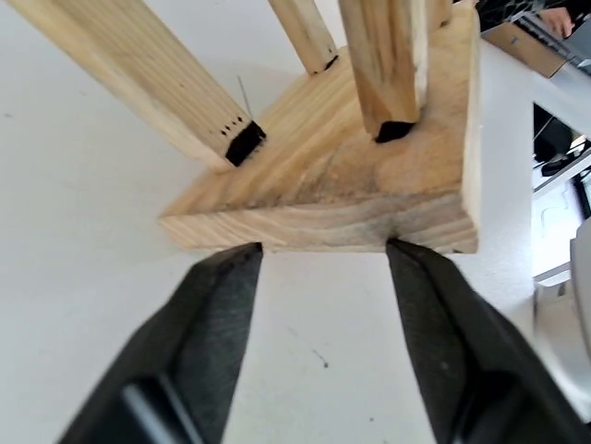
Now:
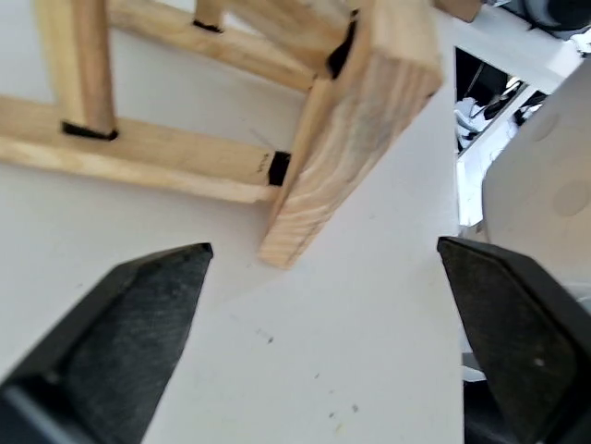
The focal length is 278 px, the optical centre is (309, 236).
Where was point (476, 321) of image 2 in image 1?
on the gripper
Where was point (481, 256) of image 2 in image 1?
on the gripper
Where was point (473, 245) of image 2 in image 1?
on the gripper
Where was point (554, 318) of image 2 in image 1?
on the gripper
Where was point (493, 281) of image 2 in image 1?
on the gripper
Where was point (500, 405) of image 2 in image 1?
on the gripper
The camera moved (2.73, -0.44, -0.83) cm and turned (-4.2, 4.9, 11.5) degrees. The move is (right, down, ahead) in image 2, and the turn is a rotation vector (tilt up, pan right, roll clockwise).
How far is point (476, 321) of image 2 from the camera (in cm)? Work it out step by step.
Match in image 1: it moves with the camera, so can't triangulate
Depth ≈ 7.8 cm
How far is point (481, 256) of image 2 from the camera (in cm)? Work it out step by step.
Match in image 1: it moves with the camera, so can't triangulate
Depth ≈ 7.5 cm
